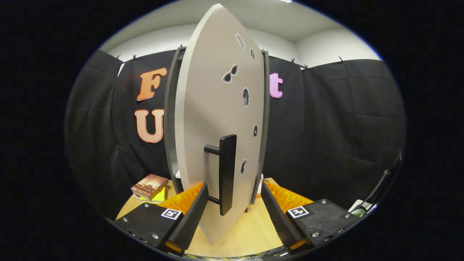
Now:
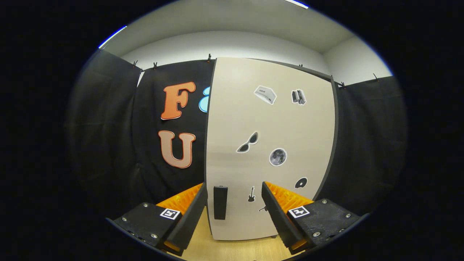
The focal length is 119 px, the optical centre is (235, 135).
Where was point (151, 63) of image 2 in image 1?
[131, 56]
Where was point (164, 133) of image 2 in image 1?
[139, 112]
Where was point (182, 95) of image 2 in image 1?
[155, 79]
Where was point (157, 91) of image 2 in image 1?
[134, 78]
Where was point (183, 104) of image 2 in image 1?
[156, 86]
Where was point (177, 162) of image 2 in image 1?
[150, 137]
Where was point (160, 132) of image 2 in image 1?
[136, 112]
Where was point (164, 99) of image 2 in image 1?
[140, 83]
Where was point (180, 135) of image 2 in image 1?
[153, 112]
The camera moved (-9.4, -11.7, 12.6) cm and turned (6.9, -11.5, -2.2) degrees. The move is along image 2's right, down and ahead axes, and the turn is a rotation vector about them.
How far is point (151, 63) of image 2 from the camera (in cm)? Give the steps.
In image 1: (131, 56)
Lens distortion: too large to triangulate
Estimated depth ≈ 89.8 cm
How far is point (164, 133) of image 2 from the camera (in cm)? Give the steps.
In image 1: (139, 112)
Lens distortion: too large to triangulate
Estimated depth ≈ 67.6 cm
